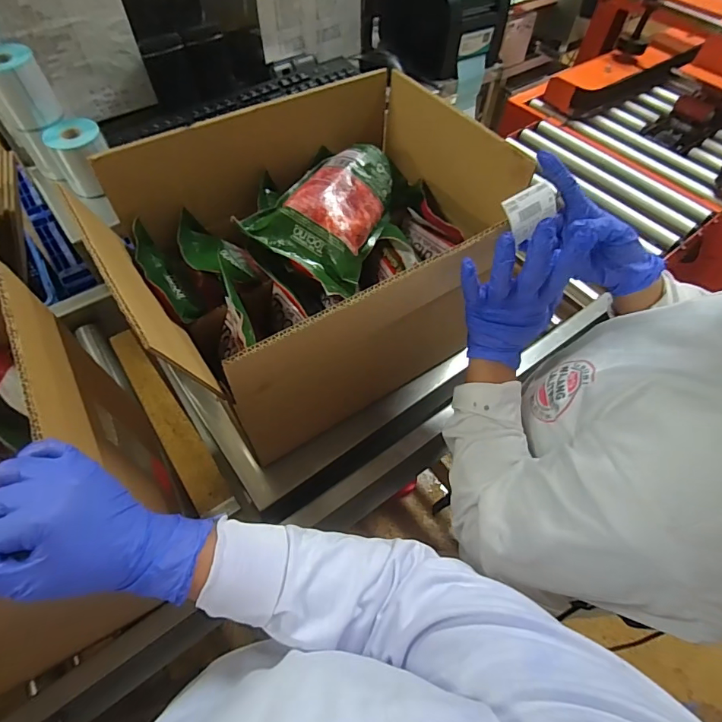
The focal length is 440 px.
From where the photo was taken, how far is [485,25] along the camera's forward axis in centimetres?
81.4

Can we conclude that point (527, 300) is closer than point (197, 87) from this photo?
Yes

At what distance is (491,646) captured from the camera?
0.805ft

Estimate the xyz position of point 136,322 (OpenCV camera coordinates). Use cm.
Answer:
(-18.5, -3.2, 36.6)

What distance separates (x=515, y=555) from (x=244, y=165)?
0.552 metres

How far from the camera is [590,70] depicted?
1.173m

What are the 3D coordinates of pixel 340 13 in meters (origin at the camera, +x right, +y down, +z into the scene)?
(-0.037, -0.645, 0.824)

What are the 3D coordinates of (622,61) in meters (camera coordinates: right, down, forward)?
(0.716, -0.822, 1.217)

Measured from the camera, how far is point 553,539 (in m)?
0.364

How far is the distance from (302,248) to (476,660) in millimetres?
451

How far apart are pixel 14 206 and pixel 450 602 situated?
162.6cm

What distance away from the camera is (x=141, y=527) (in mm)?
307

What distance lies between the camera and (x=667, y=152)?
1.082m

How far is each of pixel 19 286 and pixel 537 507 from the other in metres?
0.493

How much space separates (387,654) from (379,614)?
0.100ft

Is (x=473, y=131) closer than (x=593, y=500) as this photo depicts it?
No

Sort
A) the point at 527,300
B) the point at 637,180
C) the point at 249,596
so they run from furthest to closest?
the point at 637,180 > the point at 527,300 > the point at 249,596

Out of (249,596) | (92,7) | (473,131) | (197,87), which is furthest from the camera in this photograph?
(197,87)

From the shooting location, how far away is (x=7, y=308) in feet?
1.183

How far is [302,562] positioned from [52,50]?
0.735m

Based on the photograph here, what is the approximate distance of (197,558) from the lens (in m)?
0.308

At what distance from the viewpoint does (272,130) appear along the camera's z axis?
569 mm

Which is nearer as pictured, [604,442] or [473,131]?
[604,442]
